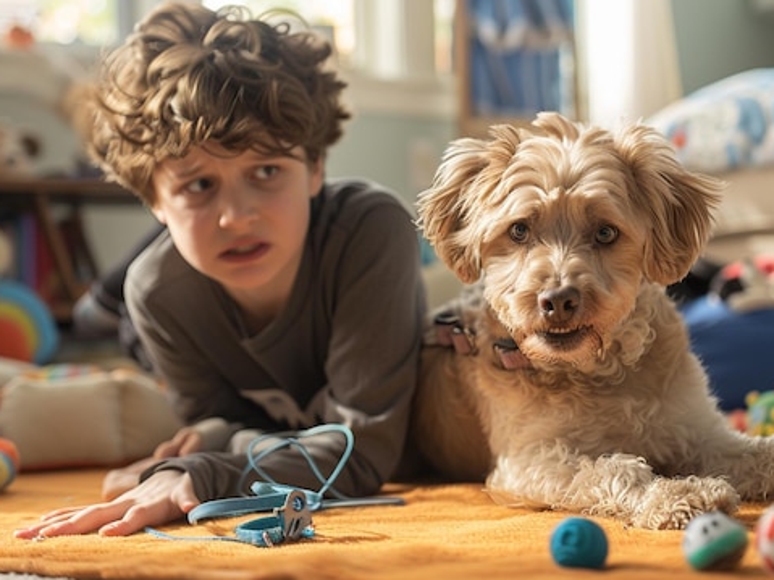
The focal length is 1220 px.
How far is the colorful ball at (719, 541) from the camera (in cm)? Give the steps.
Edges: (682, 541), (748, 541)
Physical span ≈ 7.2 cm
Apparent span = 748 - 682 = 66 px
Depth = focal length × physical span / apparent span = 1220 × 7.2 / 66 = 133.1 cm
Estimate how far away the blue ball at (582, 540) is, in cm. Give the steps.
Edges: (548, 543), (609, 543)
Physical span ≈ 6.8 cm
Apparent span = 609 - 548 = 61 px
Depth = focal length × physical span / apparent span = 1220 × 6.8 / 61 = 136.0 cm
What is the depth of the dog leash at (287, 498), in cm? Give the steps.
Edges: (145, 531), (353, 452)
Physical span ≈ 33.6 cm
Apparent span = √((353 - 145)² + (531 - 452)²) = 222 px
Depth = focal length × physical span / apparent span = 1220 × 33.6 / 222 = 184.6 cm
